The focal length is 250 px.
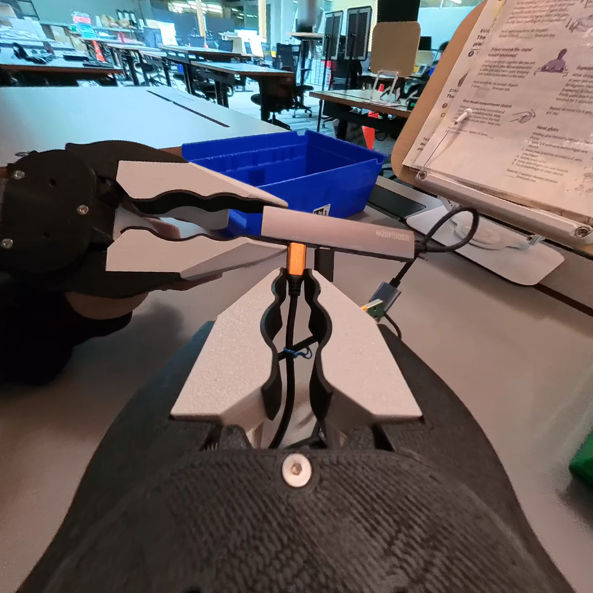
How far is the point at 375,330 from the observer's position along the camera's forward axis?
91 mm

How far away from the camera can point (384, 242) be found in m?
0.157

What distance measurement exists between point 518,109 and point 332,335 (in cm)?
41.9

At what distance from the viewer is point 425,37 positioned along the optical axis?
4.435 metres

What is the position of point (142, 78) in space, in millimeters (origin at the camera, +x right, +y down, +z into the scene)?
(-2861, -4049, 4623)

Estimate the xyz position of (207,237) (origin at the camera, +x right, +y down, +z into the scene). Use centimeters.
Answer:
(-5.2, -3.4, 14.5)

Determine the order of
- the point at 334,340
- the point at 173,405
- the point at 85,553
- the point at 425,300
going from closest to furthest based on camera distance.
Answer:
1. the point at 85,553
2. the point at 173,405
3. the point at 334,340
4. the point at 425,300

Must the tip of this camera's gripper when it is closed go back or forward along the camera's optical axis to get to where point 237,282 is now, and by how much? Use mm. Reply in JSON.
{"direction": "forward", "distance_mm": 177}

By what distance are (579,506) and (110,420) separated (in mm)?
362

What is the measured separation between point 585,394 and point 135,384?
1.415 ft

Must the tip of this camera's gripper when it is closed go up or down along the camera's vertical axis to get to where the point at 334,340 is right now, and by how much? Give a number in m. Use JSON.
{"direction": "down", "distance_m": 0.030}

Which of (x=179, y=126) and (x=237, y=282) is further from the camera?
(x=179, y=126)

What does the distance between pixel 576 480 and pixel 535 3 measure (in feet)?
1.650

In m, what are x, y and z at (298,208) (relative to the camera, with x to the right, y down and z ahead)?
(0.004, -0.134, 0.377)

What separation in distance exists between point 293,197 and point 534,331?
34.9 cm

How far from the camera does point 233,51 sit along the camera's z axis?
3.819 metres

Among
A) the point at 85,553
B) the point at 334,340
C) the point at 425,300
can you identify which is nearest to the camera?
the point at 85,553

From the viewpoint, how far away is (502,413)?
22.7cm

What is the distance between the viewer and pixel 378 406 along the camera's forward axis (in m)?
0.066

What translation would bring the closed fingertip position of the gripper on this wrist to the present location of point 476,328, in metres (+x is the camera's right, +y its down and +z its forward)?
(0.216, 0.053, 0.146)

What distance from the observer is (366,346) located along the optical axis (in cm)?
8.4

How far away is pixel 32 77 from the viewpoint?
1.948 metres

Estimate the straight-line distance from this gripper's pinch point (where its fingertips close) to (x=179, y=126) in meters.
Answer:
0.922

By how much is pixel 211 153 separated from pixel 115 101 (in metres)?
1.027

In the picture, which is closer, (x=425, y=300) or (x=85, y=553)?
(x=85, y=553)

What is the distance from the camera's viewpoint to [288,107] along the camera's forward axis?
3394 millimetres

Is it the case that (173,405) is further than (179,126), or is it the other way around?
(179,126)
